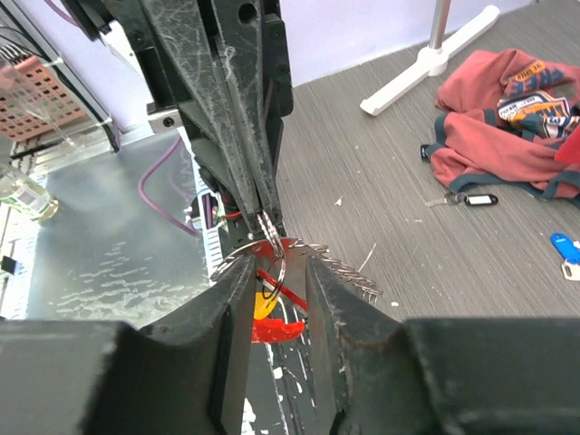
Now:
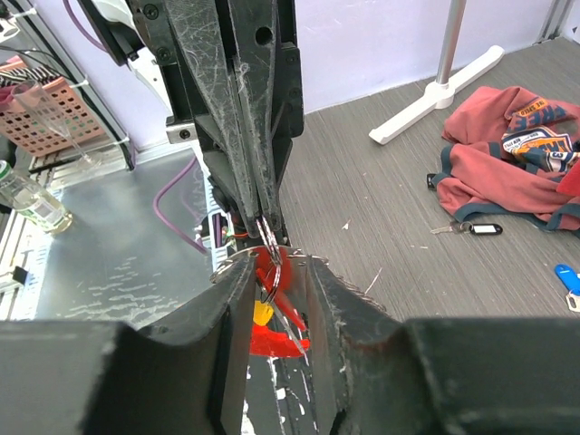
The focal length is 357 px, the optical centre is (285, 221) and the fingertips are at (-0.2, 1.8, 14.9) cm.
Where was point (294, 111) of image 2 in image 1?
[282, 89]
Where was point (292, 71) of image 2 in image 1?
[278, 46]
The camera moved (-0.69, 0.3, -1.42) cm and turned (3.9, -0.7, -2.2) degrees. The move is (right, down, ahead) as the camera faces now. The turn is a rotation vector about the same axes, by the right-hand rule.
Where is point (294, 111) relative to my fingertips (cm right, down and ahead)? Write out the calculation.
Match in image 1: (282, 89)
Lens distortion: small
Without the rotation = (282, 89) rotated by (-3.9, 0.7, 2.2) degrees = (291, 116)
Shift in y = 116 - 111 = 5 px, too small to triangulate
Depth: about 19.9 cm
Right of the camera = (x - centre x) * depth / focal length = (294 - 285) * 19.9 / 357 = 0.5 cm
Down from the camera = (y - centre y) * depth / focal length = (111 - 221) * 19.9 / 357 = -6.1 cm
Offset = (right, down, depth) - fingertips = (0.5, -6.1, 19.9) - (-0.2, 1.8, 14.9) = (0.7, -7.9, 5.0) cm
Between the fingers? no
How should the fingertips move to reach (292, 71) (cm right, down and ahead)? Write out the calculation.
Match in image 1: (278, 46)
Lens distortion: small
Without the rotation = (278, 46) rotated by (-3.9, 0.7, 2.2) degrees = (289, 75)
Shift in y = 75 - 71 = 4 px, too small to triangulate
Depth: about 18.4 cm
Right of the camera = (x - centre x) * depth / focal length = (292 - 285) * 18.4 / 357 = 0.4 cm
Down from the camera = (y - centre y) * depth / focal length = (71 - 221) * 18.4 / 357 = -7.7 cm
Offset = (right, down, depth) - fingertips = (0.4, -7.7, 18.4) - (-0.2, 1.8, 14.9) = (0.6, -9.5, 3.5) cm
Between the fingers? no
